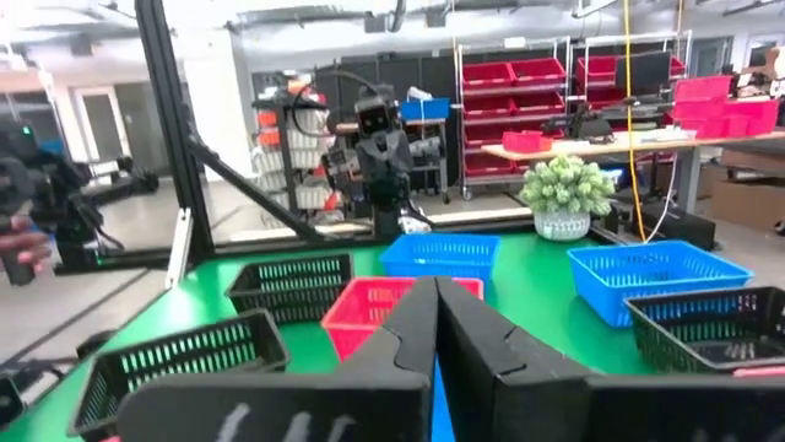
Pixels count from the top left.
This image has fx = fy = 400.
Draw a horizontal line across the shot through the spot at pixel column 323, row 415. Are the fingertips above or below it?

Above

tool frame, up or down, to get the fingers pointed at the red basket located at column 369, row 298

Down

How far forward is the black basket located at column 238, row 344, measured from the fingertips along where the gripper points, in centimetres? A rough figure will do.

About 24cm

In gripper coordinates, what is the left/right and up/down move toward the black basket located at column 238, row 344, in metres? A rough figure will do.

Left 0.17m, down 0.20m

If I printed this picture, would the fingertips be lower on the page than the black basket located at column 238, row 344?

No

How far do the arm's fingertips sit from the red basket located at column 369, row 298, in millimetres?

About 368mm

